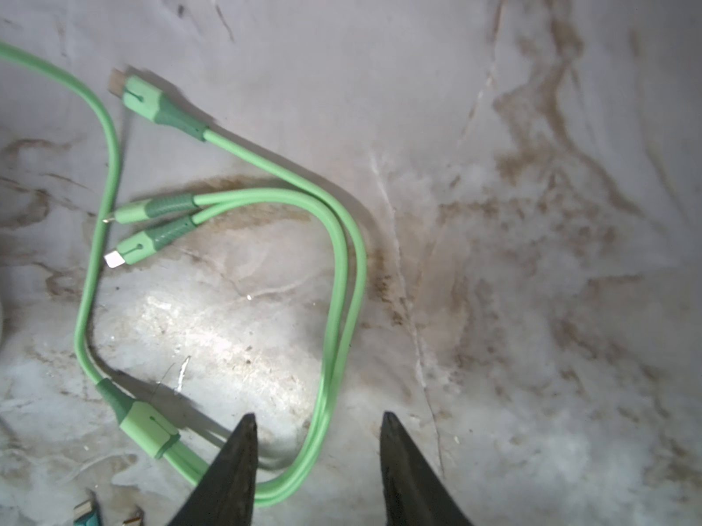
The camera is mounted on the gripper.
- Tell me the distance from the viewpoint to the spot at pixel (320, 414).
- Close to 12.1 cm.
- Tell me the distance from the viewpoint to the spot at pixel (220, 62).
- Close to 10.0 cm.
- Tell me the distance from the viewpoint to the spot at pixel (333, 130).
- Close to 10.5 cm.
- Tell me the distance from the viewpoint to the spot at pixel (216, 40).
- Close to 9.9 cm.
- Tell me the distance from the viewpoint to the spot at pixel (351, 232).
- Close to 11.0 cm.
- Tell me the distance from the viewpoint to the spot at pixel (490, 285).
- Close to 11.5 cm.
